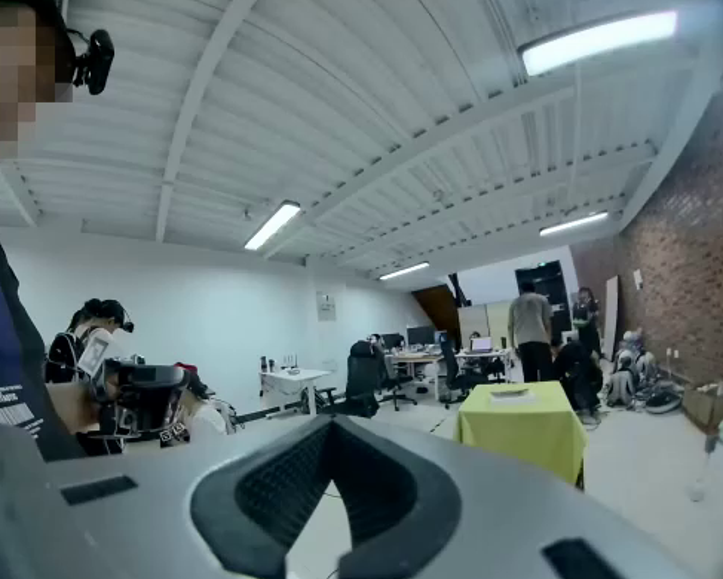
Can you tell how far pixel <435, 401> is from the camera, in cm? Somewhere near 346.5 centimeters.
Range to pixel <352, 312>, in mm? 5073 millimeters or so.
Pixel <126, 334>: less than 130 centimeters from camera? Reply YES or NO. NO
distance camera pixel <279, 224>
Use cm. 239.0 centimeters from the camera.
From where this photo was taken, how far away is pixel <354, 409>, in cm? Around 217.9 centimeters.
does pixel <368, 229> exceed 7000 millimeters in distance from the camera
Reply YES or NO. NO
